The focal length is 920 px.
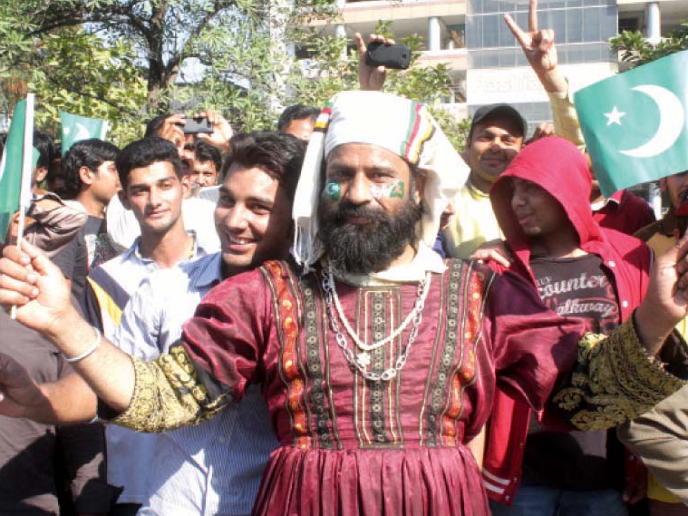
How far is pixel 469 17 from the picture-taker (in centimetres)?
2560

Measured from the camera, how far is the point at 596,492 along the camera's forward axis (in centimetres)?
364

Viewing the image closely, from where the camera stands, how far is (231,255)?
122 inches

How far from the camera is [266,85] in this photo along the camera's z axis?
8248 millimetres

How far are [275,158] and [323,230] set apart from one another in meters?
0.41

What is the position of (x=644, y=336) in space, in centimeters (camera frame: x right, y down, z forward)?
(83, 22, 257)

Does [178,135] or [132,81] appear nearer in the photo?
[178,135]

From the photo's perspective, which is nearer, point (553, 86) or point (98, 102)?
point (553, 86)

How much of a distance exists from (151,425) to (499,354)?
42.2 inches

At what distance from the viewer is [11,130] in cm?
269

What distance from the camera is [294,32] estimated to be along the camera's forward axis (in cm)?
905

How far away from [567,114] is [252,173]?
171 centimetres

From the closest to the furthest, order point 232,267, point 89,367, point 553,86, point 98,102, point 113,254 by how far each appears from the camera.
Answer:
1. point 89,367
2. point 232,267
3. point 553,86
4. point 113,254
5. point 98,102

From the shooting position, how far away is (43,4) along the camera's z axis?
8361 mm

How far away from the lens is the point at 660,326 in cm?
253

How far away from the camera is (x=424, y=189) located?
3029 millimetres

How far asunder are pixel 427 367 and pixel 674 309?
2.38 feet

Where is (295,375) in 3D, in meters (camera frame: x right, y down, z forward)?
(-0.15, 0.35, 2.77)

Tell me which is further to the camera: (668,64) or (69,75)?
(69,75)

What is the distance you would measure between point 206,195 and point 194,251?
3.25ft

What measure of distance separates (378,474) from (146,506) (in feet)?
2.84

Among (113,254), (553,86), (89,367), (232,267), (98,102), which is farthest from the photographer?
(98,102)

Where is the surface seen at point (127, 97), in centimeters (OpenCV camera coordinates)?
(-221, -163, 936)
